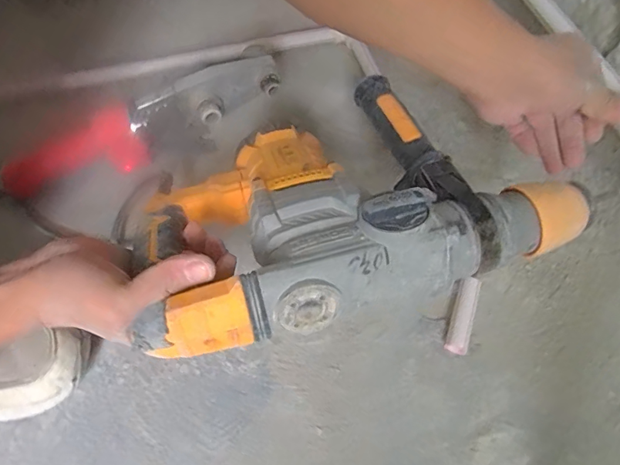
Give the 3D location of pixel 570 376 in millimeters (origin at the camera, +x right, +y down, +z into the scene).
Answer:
(245, 135, 405)

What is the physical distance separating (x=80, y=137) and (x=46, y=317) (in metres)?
0.305

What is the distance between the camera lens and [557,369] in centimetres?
40.8

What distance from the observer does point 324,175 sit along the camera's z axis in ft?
1.172

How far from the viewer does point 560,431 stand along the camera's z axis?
38.4 cm

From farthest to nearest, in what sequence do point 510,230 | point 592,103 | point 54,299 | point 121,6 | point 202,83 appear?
point 121,6
point 202,83
point 592,103
point 510,230
point 54,299

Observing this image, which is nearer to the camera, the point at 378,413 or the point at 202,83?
the point at 378,413

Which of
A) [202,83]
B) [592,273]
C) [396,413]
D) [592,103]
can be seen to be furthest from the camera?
[202,83]

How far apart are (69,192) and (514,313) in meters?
0.514

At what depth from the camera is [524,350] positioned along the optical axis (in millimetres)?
419

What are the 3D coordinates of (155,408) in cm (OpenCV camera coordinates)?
(-14.5, 16.5, 40.4)

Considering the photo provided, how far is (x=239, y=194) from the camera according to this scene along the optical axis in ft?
1.283

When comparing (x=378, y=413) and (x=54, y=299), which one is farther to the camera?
(x=378, y=413)

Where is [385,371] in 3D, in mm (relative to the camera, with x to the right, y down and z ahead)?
(73, 134, 417)

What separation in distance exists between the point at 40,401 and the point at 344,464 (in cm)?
27.1

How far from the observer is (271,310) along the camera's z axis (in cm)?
29.0

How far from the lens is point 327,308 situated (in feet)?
0.982

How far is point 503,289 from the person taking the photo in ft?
1.483

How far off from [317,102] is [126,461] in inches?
18.85

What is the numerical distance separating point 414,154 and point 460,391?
0.737ft

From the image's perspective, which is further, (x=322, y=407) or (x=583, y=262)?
(x=583, y=262)

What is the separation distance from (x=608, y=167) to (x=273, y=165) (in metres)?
0.329

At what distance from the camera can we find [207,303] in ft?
0.906
